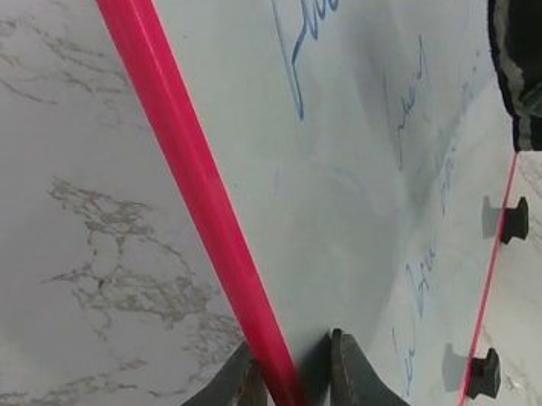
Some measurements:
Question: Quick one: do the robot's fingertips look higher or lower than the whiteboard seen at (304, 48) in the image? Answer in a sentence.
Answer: In the image, the robot's fingertips appear lower than the whiteboard seen at (304, 48).

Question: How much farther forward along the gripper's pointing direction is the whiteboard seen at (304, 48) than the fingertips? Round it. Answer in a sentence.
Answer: For the fingertips to be even with the whiteboard seen at (304, 48), the arm must advance 0.04 metres.

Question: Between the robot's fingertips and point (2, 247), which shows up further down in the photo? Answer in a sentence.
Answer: In the photo, the robot's fingertips appear further down.

